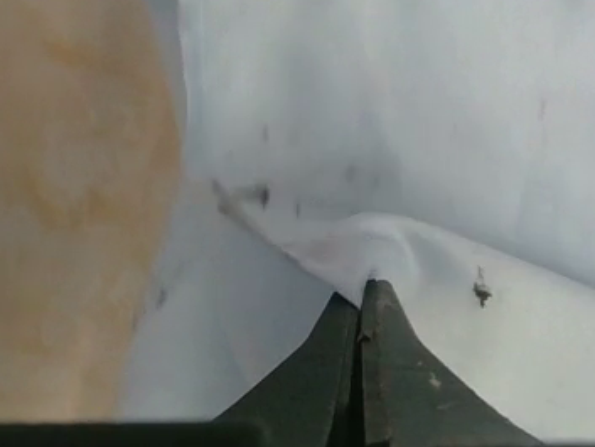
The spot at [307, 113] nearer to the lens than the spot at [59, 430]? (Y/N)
N

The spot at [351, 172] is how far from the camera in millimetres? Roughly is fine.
approx. 182 millimeters

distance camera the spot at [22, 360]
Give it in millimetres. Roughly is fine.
approx. 277 millimeters

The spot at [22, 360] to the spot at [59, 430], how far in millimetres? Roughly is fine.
approx. 261 millimeters

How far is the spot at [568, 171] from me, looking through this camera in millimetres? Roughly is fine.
approx. 194 millimeters

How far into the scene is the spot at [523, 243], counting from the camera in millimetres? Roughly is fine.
approx. 191 millimeters

